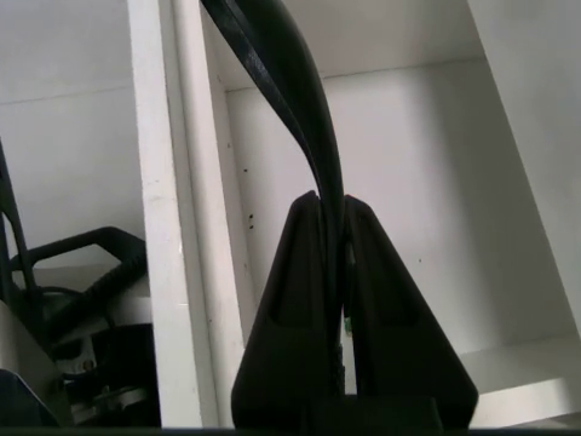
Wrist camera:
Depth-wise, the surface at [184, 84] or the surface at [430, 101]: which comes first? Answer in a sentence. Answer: Between the surface at [184, 84] and the surface at [430, 101], the lens is nearest to the surface at [184, 84].
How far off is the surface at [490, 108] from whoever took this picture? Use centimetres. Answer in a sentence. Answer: From the viewpoint of this photo, the surface at [490, 108] is 38.3 centimetres away.
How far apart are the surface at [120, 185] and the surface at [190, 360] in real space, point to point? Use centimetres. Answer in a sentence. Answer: Going straight from the surface at [120, 185] to the surface at [190, 360] covers 72.1 centimetres.
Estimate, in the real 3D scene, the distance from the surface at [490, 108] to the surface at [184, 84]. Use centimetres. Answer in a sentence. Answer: The real-world distance between the surface at [490, 108] and the surface at [184, 84] is approximately 29.7 centimetres.
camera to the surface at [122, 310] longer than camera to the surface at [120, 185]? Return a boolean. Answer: False
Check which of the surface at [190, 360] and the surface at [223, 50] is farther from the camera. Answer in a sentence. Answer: Between the surface at [190, 360] and the surface at [223, 50], the more distant from the lens is the surface at [223, 50].
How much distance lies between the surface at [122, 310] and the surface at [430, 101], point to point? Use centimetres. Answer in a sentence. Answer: The distance separating the surface at [122, 310] and the surface at [430, 101] is roughly 43.2 centimetres.
